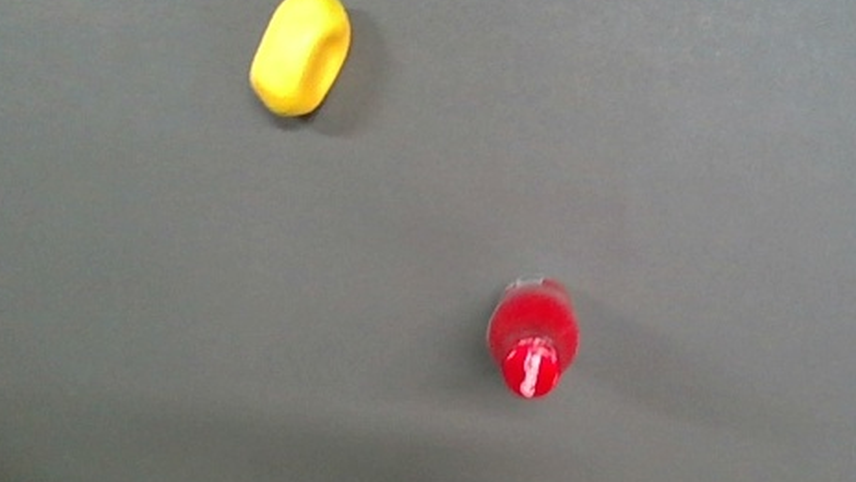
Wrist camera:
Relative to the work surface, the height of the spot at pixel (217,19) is 0.000 meters.
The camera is 0.505 meters above the work surface.
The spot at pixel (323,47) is 0.035 meters above the work surface.
